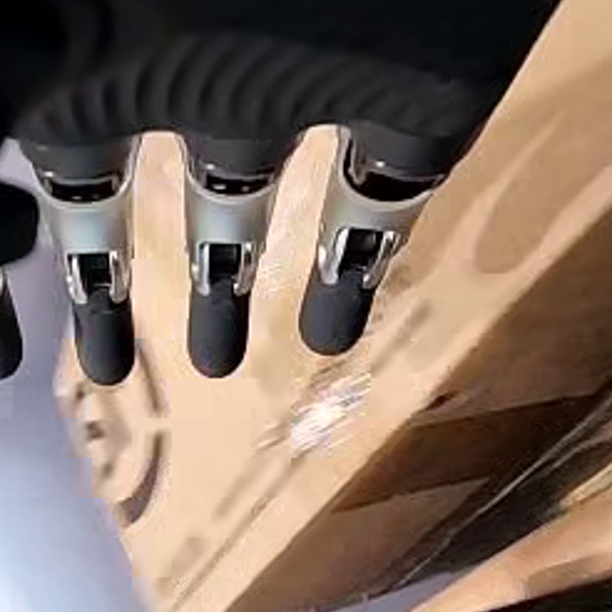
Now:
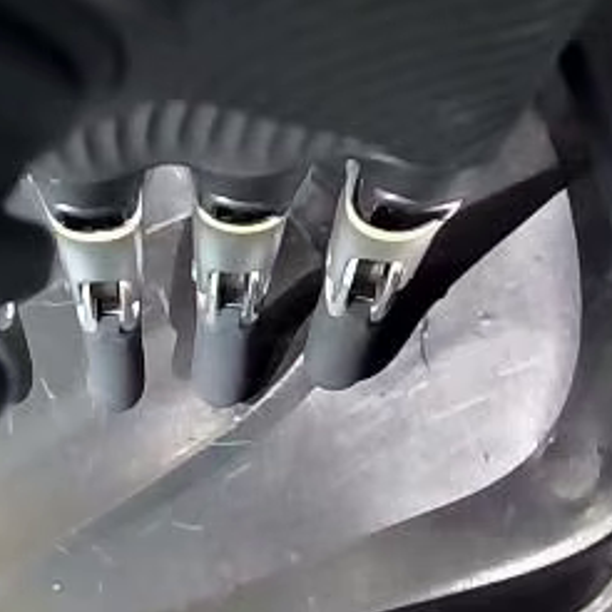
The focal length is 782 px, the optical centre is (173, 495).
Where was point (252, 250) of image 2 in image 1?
moved
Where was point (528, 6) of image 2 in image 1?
on the gripper
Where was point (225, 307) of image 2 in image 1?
moved
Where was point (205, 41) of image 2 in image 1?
on the gripper
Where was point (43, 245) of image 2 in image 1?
on the gripper
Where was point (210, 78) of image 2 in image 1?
on the gripper
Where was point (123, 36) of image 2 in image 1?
on the gripper
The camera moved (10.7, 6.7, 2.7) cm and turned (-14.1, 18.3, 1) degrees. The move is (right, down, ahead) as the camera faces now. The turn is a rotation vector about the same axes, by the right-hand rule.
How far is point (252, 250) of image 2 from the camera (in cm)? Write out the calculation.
Match in image 1: it moved, so can't triangulate
Depth ~ 13.3 cm
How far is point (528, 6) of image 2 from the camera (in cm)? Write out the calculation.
Match in image 1: it moves with the camera, so can't triangulate
Depth ~ 6.2 cm
